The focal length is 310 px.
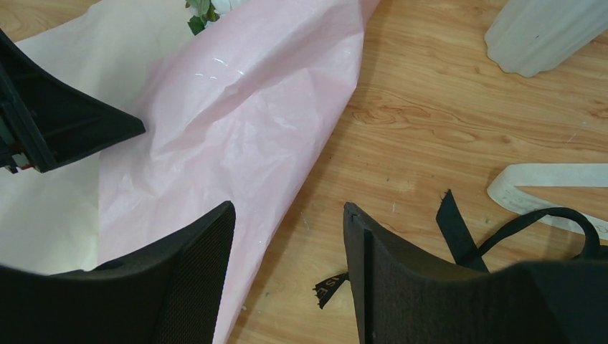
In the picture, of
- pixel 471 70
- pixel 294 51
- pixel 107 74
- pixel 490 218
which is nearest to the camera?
pixel 294 51

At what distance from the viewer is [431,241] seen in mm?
299

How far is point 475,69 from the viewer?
33.7 centimetres

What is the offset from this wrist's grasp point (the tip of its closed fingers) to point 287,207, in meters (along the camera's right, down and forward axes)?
(-0.006, 0.014, 0.126)

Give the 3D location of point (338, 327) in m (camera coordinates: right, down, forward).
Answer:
(0.035, 0.147, 0.286)

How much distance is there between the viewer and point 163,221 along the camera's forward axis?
0.312 metres

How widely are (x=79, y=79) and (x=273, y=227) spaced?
305 millimetres

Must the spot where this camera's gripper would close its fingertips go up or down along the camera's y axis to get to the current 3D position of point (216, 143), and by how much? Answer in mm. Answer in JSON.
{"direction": "up", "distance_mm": 45}

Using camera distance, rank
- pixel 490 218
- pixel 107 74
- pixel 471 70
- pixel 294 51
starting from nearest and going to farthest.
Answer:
pixel 294 51 < pixel 490 218 < pixel 471 70 < pixel 107 74

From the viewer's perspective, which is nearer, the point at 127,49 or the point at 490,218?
the point at 490,218

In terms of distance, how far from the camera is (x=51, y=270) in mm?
316

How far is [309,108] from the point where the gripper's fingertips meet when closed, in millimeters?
157

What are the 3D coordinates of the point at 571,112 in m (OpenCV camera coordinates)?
(0.283, -0.061, 0.320)

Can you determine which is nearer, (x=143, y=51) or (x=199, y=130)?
(x=199, y=130)

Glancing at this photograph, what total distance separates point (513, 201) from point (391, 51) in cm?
20.0

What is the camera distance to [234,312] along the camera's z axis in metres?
0.268

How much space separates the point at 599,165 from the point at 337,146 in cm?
26.0

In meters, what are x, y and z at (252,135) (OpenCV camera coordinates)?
(-0.046, -0.033, 0.290)

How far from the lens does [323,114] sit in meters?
0.287

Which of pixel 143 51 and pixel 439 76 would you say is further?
pixel 143 51

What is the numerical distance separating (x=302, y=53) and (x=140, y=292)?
0.848 feet

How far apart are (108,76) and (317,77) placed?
0.837 ft

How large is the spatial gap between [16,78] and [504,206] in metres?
0.403

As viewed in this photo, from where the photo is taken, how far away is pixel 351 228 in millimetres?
124

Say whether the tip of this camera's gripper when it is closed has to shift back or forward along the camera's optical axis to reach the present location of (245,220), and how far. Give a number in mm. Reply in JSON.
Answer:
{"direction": "forward", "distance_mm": 128}

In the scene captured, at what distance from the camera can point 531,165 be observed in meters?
0.307

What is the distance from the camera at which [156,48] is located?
14.46 inches
